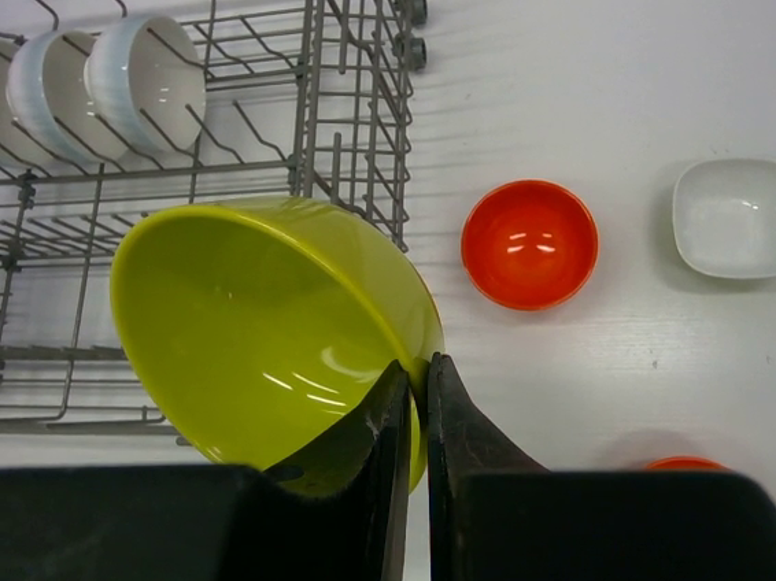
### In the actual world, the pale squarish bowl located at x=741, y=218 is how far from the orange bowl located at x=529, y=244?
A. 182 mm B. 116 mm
A.

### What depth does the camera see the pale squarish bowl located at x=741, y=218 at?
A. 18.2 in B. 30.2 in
A.

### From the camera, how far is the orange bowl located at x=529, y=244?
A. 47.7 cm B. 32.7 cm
A.

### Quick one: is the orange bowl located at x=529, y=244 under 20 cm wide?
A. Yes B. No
A.

